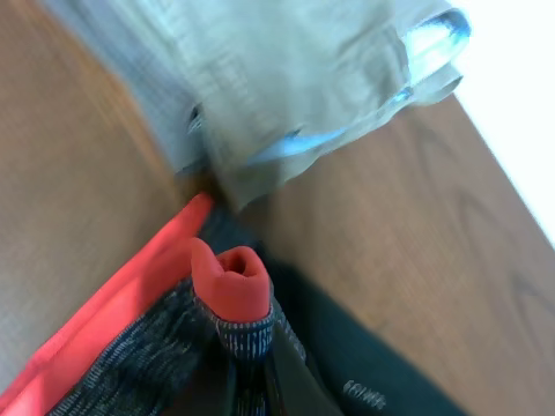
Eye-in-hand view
[request] What distance is there between the surface at (x=4, y=373) and the surface at (x=250, y=206)?
A. 0.252 m
B. 0.169 m
[reply] B
[request] Work out how far the surface at (x=337, y=138) is from the camera's viewpoint.
A. 0.144 m
B. 0.488 m
C. 0.265 m
[reply] C
[request] Tell me if the surface at (x=4, y=373) is nearer to the camera than 0.07 m.
A. No
B. Yes
[reply] A
[request] What's the range from the camera to the surface at (x=511, y=42)?
A. 0.386 m
B. 0.828 m
C. 0.180 m
[reply] A
[request] what depth is the surface at (x=460, y=192) at
A. 0.406 m
B. 0.741 m
[reply] A
[request] So how far away from us is the surface at (x=330, y=258) in this picture?
A. 0.508 m
B. 0.294 m
C. 0.170 m
D. 0.877 m
[reply] B
[request] Need depth of the surface at (x=250, y=206) from the camera.
A. 0.429 m
B. 0.267 m
[reply] B
[request] Could you work out the distance between the surface at (x=330, y=258) and the surface at (x=460, y=192)?
A. 0.027 m
B. 0.052 m
C. 0.195 m
D. 0.101 m
[reply] C
